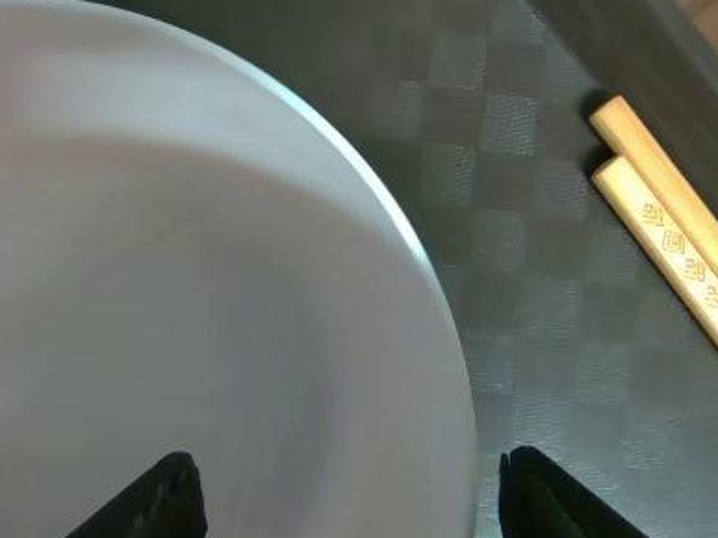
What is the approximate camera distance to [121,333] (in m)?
0.115

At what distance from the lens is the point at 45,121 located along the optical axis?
0.344ft

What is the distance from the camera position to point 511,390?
0.415 feet

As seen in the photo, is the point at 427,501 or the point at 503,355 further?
the point at 503,355

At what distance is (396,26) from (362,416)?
8.3 centimetres

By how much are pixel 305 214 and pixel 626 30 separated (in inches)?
3.34

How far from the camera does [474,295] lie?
0.128m

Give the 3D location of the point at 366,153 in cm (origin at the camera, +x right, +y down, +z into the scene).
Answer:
(0.1, -2.5, 12.8)

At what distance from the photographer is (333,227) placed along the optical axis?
4.15 inches

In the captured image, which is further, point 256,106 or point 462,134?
point 462,134

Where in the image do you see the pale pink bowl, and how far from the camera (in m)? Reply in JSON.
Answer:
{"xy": [78, 307], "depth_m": 0.114}

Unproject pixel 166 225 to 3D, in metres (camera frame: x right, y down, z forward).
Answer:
(-0.037, -0.008, 0.113)

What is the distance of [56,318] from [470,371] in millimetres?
83

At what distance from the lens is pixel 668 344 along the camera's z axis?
130 millimetres

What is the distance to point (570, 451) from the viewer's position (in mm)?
127

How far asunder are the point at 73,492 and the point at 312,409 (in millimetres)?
49

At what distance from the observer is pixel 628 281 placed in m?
0.130
